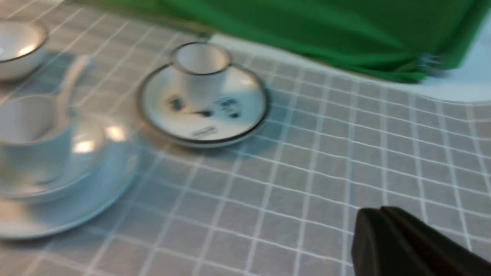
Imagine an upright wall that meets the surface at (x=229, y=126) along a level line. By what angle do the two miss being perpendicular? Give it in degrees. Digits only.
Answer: 4
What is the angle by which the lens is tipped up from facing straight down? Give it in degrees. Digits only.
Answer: 44
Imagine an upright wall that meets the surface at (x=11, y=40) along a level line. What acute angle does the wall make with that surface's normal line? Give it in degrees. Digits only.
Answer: 37
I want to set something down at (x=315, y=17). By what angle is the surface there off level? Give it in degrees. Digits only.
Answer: 86
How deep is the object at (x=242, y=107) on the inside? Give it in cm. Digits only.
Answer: 1.7
